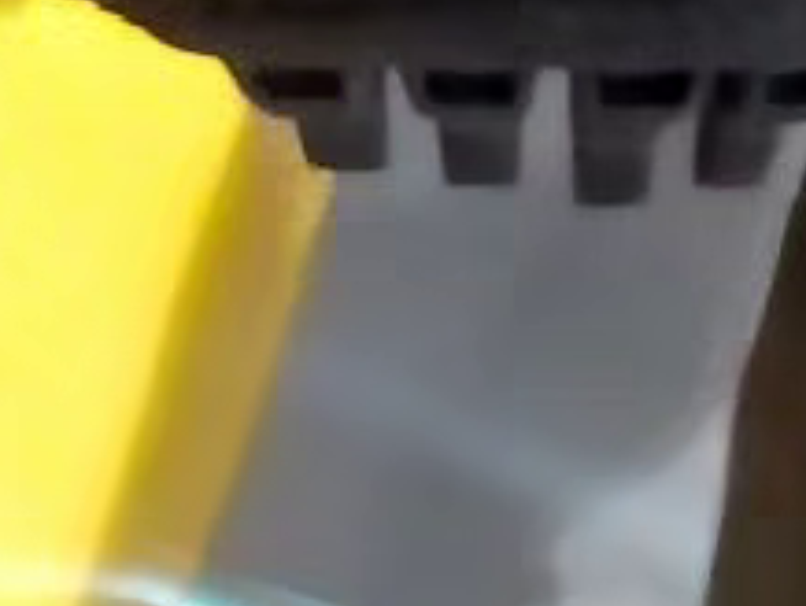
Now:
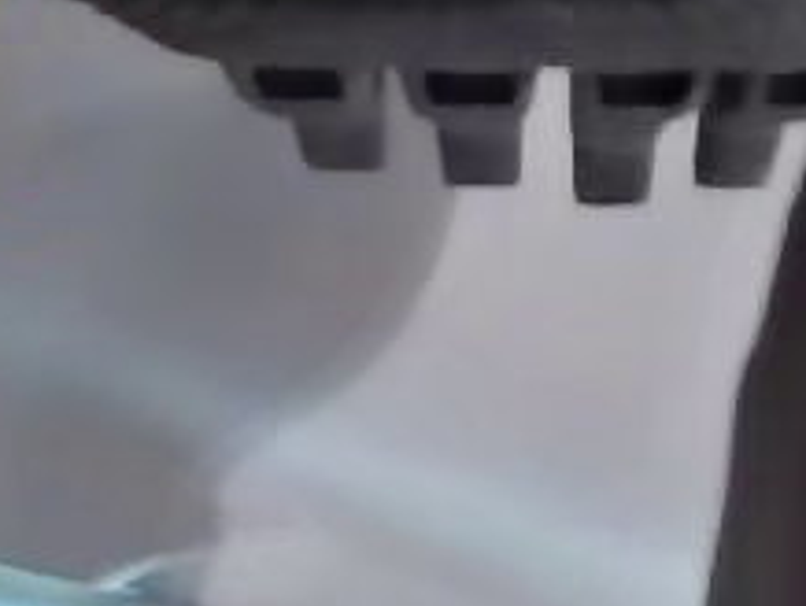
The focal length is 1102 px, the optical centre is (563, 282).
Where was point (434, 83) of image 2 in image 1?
on the gripper
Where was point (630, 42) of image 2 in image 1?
on the gripper
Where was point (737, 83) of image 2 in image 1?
on the gripper
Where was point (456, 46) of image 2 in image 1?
on the gripper
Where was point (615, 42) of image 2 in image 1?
on the gripper
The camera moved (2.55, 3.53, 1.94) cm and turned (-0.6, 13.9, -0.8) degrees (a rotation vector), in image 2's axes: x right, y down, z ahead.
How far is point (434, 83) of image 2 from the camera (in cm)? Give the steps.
Same point in image 1: it moves with the camera, so can't triangulate
Depth by eye: about 10.1 cm
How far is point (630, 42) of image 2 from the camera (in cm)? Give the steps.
Same point in image 1: it moves with the camera, so can't triangulate
Depth by eye: about 7.3 cm
